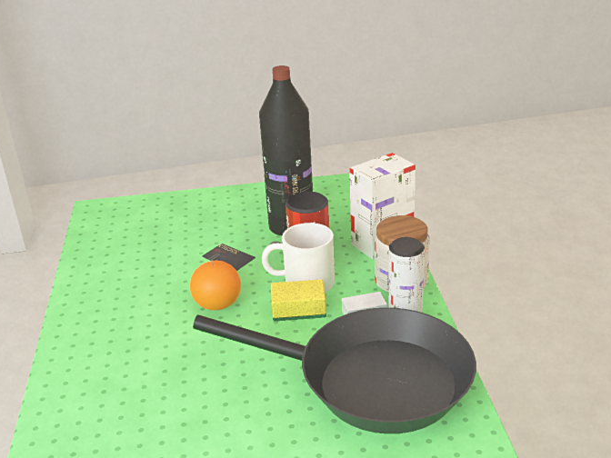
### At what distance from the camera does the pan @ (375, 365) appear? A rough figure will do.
1.1m.

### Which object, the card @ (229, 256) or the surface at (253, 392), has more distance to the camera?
The card @ (229, 256).

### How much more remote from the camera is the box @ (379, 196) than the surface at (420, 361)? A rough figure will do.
0.2m.

